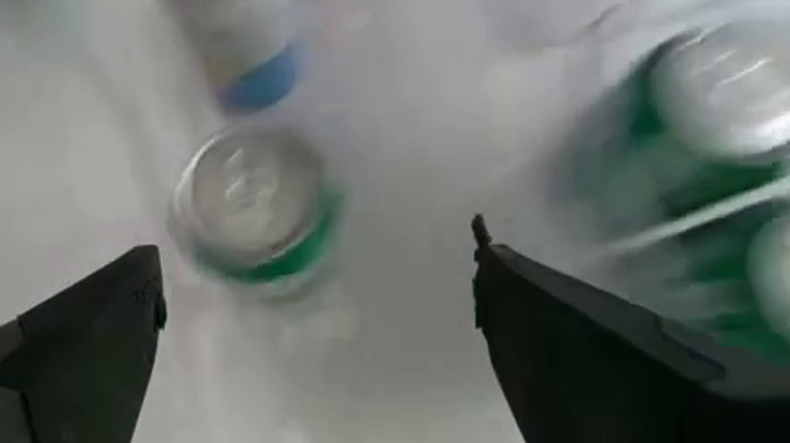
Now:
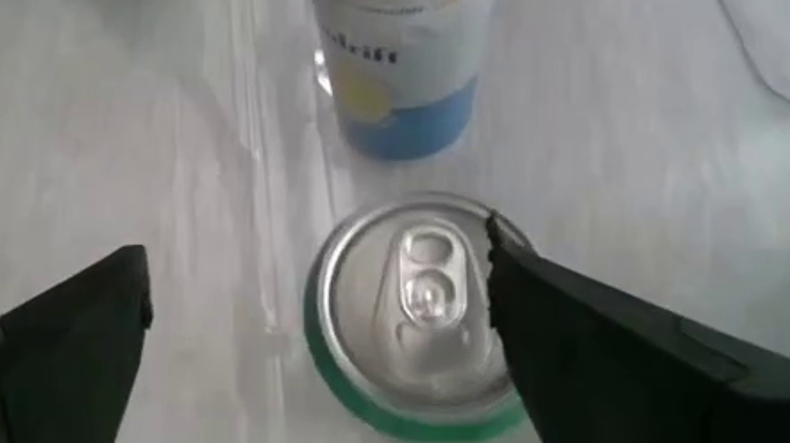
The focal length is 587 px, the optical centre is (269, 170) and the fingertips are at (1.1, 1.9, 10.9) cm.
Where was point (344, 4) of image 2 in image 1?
[183, 0]
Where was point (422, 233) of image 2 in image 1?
[247, 155]
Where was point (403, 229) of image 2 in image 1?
[234, 154]
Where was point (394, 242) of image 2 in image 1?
[229, 162]
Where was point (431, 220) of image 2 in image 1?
[252, 146]
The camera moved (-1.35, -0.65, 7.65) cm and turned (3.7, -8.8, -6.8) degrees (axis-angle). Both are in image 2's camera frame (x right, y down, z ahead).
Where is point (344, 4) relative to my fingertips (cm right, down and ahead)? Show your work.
Match in image 1: (183, 0)
Lens distortion: small
Corrected for the turn = (183, 0) rotated by (-3.7, 8.8, 6.8) degrees = (292, 38)
Disparity in x = 292 - 344 = -52 px
Pixels from centre = 292 - 269 = 23 px
Depth = (focal length * move right - pixels from centre * move ahead) / disparity = (587 * (-1.35) - 23 * 7.65) / (-52) = (-792.45 - 175.95) / (-52) = -968.4 / (-52) = 18.6 cm
Right of the camera = (x - centre x) * depth / focal length = (344 - 269) * 18.6 / 587 = 2.4 cm
Down from the camera = (y - centre y) * depth / focal length = (4 - 170) * 18.6 / 587 = -5.3 cm
Offset = (right, down, depth) - fingertips = (2.4, -5.3, 18.6) - (1.1, 1.9, 10.9) = (1.3, -7.2, 7.7) cm
Is that point where the fingertips would close? no
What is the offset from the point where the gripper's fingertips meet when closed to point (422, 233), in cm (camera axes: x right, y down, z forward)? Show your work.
Match in image 1: (247, 155)
Lens distortion: small
Corrected for the turn = (247, 155) rotated by (-3.7, 8.8, 6.8) degrees = (337, 196)
Disparity in x = 337 - 422 = -85 px
Pixels from centre = 337 - 269 = 68 px
Depth = (focal length * move right - pixels from centre * move ahead) / disparity = (587 * (-1.35) - 68 * 7.65) / (-85) = (-792.45 - 520.2) / (-85) = -1312.65 / (-85) = 15.4 cm
Right of the camera = (x - centre x) * depth / focal length = (422 - 269) * 15.4 / 587 = 4.0 cm
Down from the camera = (y - centre y) * depth / focal length = (233 - 170) * 15.4 / 587 = 1.7 cm
Offset = (right, down, depth) - fingertips = (4.0, 1.7, 15.4) - (1.1, 1.9, 10.9) = (2.9, -0.2, 4.5) cm
Is that point where the fingertips would close? no
